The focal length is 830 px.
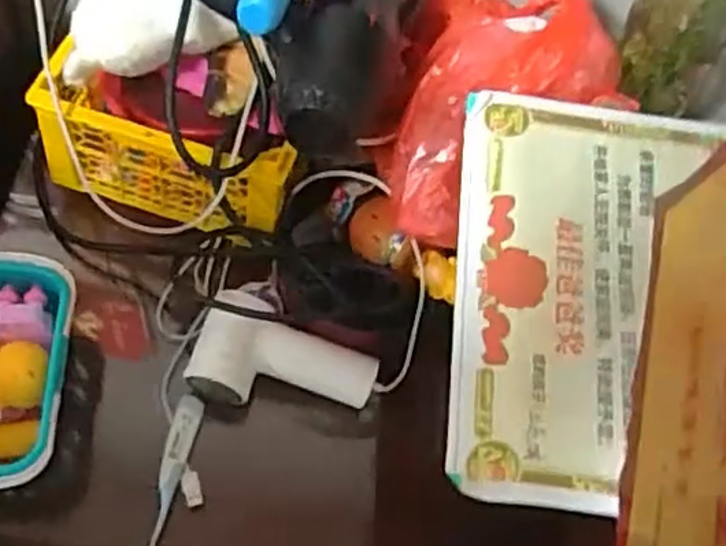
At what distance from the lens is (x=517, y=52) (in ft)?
2.086

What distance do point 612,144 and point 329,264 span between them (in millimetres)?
231

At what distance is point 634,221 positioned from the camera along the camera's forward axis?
0.603 m

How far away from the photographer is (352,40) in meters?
0.625

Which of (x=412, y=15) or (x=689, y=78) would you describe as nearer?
(x=689, y=78)

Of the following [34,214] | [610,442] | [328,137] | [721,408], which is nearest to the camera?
[721,408]

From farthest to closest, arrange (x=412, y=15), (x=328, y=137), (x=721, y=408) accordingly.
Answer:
(x=412, y=15) → (x=328, y=137) → (x=721, y=408)

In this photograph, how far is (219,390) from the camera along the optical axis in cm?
66.2

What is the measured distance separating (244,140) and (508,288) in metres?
0.263

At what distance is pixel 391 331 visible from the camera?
68.4 centimetres

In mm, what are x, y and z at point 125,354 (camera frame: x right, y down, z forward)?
(-503, 171, 1705)

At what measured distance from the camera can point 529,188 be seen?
23.70 inches

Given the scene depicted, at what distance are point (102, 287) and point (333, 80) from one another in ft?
3.392

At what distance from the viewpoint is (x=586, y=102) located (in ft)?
2.128

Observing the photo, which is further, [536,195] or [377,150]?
[377,150]

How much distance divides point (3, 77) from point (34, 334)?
359mm

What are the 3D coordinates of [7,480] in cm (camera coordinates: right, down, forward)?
(-25.9, 15.1, 57.1)

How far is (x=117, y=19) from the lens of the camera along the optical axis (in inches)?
25.28

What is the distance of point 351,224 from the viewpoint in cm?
70.0

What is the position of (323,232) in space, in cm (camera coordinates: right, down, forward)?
(-3.6, -3.5, 74.1)

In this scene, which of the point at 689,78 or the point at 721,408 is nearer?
the point at 721,408

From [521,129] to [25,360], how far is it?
41.4 cm

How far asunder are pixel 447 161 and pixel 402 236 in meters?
0.081
